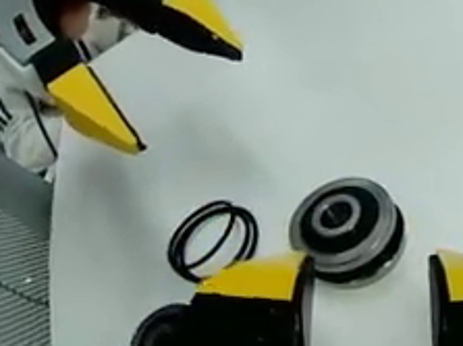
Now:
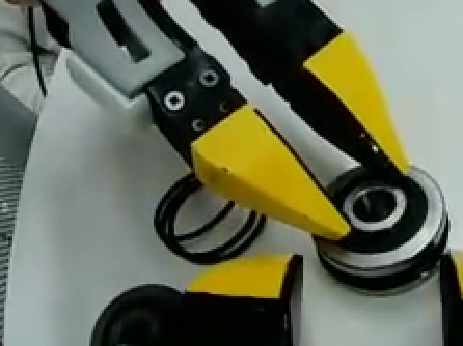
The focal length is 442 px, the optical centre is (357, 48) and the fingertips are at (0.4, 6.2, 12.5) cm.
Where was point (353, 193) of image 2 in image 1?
[320, 206]
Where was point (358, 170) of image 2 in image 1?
[322, 189]
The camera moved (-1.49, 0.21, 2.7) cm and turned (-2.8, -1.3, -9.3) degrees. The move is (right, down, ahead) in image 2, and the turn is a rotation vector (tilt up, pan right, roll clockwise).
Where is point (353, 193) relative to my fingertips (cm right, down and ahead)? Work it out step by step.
Match in image 1: (320, 206)
Lens distortion: too large to triangulate
Depth ≈ 13.1 cm
Right of the camera ≈ -0.1 cm
Down from the camera ≈ 4.5 cm
From the fingertips = (right, down, depth) - fingertips = (-0.1, 4.5, 13.1) - (0.4, 6.2, 12.5) = (-0.5, -1.7, 0.6) cm
Between the fingers? maybe
